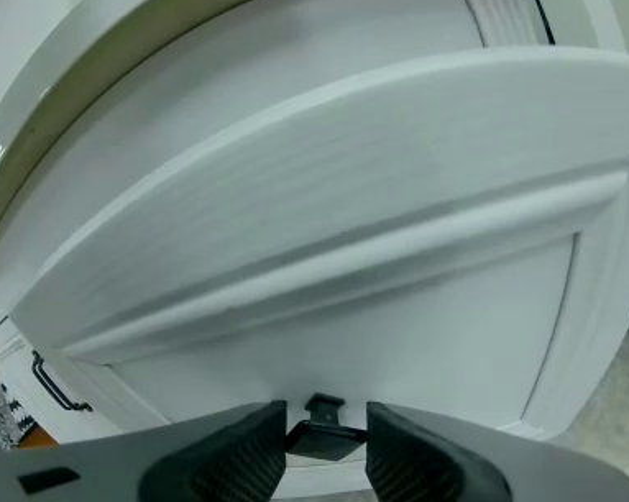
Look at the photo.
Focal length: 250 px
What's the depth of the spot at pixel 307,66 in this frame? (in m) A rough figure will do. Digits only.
0.13

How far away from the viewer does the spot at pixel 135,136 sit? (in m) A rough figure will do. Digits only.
0.15

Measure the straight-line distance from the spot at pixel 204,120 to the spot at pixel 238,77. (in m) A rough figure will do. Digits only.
0.03

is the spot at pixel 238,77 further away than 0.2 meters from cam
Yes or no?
no

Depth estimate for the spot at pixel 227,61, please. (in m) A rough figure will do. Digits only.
0.13

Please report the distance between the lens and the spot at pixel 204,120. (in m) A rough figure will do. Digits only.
0.14

